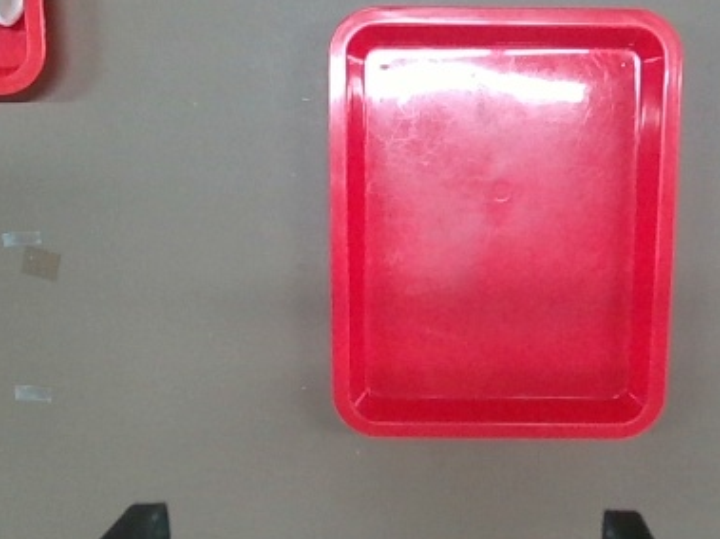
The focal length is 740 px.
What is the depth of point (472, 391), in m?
0.613
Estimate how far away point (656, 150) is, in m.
0.568
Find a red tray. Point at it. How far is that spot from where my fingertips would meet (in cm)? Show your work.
Where the fingertips would meet: at (393, 524), depth ≈ 16.4 cm
Red tray: at (506, 139), depth ≈ 58.4 cm
Ahead = object depth - fingertip depth = 58.4 - 16.4 = 42.0 cm
Right of the fingertips ≈ 6.2 cm
Down from the fingertips ≈ -15.3 cm
Distance = sqrt(ahead^2 + right^2 + down^2) = sqrt(42.0^2 + 6.2^2 + (-15.3)^2) = 45.1 cm
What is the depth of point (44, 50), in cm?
54.8
